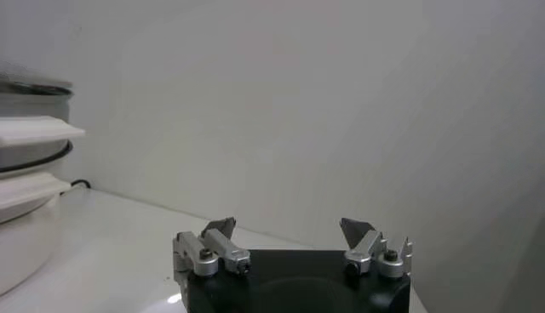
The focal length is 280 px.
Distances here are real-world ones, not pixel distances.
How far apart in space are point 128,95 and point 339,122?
41.9 centimetres

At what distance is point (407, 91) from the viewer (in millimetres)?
469

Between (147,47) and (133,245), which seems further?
(147,47)

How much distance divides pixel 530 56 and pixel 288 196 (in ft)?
1.48

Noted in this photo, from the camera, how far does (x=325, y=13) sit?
467 mm

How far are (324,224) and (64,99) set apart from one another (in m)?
0.45

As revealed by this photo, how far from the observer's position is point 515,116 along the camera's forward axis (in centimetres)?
45.0

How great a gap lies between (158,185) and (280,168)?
0.26 m

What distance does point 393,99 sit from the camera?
47.5 centimetres

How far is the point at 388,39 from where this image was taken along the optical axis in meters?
0.46

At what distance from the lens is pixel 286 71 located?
0.50 metres

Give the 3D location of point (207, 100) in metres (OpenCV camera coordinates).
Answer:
(-0.130, -0.109, 0.531)

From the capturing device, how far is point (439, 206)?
49.8 centimetres

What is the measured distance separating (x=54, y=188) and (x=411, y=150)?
1.683ft

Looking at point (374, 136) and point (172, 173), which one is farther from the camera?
point (172, 173)

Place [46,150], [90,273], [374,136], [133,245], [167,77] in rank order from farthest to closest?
[167,77], [374,136], [133,245], [90,273], [46,150]

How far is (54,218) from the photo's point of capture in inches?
14.14

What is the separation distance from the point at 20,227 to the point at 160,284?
17.1 cm

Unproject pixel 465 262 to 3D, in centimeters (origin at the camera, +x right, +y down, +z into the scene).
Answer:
(35.1, 19.4, 51.1)

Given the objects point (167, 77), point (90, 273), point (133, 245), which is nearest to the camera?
point (90, 273)

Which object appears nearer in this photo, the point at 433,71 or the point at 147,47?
the point at 433,71

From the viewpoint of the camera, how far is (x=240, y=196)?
0.56 m

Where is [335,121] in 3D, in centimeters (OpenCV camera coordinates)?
(10.6, -6.5, 49.8)
